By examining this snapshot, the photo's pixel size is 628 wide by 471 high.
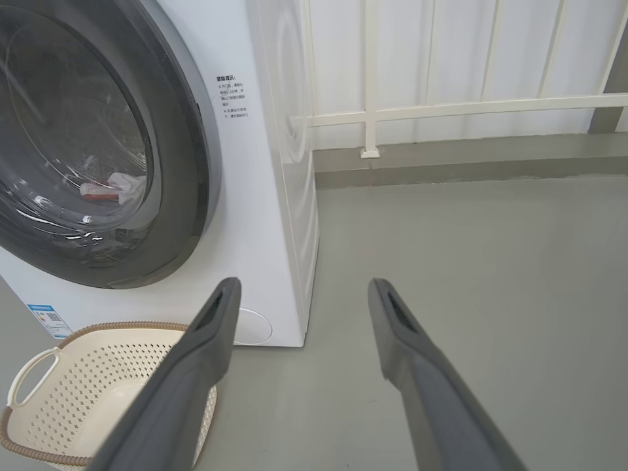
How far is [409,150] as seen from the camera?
4.520ft

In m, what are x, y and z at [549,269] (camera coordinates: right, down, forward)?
(0.572, 0.083, 0.807)

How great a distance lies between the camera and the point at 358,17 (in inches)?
48.18

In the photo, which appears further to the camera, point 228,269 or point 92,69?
point 228,269

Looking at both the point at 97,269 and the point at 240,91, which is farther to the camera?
the point at 97,269

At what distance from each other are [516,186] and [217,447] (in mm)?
1230

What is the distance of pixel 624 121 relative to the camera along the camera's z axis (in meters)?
1.352

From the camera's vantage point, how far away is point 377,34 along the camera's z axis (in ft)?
4.019

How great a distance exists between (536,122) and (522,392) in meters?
1.248

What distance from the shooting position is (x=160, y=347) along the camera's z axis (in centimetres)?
57.6

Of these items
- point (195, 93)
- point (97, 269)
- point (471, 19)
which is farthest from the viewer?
point (471, 19)

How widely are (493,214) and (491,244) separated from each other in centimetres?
17.8

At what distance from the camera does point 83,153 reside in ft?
1.756

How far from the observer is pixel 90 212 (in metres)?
0.542

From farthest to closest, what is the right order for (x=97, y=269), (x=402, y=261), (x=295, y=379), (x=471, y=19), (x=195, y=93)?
1. (x=471, y=19)
2. (x=402, y=261)
3. (x=295, y=379)
4. (x=97, y=269)
5. (x=195, y=93)

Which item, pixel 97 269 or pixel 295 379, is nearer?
pixel 97 269

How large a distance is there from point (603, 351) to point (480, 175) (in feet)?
2.522

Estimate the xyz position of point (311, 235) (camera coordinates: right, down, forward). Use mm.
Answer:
(-8, 0, 797)

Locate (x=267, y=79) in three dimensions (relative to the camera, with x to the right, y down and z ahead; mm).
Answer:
(-58, -192, 408)

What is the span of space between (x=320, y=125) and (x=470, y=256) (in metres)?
0.816

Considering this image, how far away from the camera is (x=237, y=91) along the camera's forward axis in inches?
15.16

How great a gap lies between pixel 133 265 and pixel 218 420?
312 millimetres

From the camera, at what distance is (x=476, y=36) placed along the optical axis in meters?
1.202
